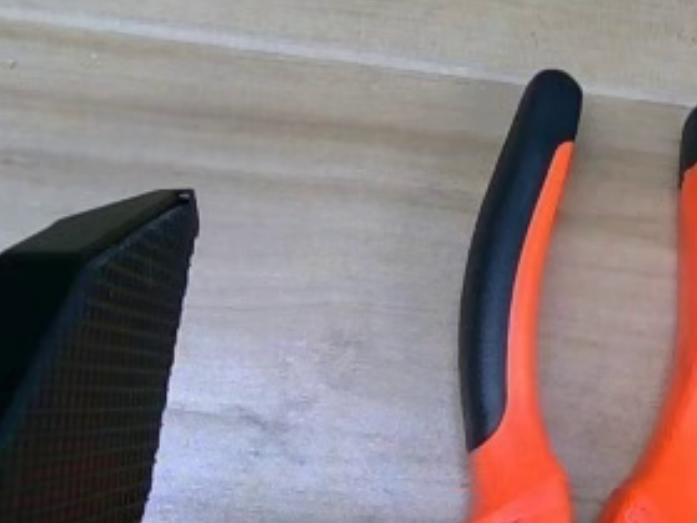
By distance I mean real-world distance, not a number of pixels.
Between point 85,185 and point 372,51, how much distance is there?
0.232 feet

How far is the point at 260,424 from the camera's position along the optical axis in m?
0.196

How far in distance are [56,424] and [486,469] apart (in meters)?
0.120

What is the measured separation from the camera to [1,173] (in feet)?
0.703

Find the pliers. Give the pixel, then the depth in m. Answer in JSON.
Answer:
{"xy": [511, 489], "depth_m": 0.176}

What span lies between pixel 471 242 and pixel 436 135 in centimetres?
3.3

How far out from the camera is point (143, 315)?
88mm

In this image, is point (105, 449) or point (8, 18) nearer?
point (105, 449)

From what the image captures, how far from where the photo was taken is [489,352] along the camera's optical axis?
7.26 inches

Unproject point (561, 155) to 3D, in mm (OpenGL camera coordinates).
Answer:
(44, 22, -198)

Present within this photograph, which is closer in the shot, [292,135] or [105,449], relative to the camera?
[105,449]

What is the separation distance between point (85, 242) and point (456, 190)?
14.2 cm

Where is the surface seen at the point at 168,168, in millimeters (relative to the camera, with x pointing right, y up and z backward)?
(-39, 20, -216)

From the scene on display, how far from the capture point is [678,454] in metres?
0.180

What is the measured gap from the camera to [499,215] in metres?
0.194

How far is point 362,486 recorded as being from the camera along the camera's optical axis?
0.632 feet

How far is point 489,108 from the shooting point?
223 mm
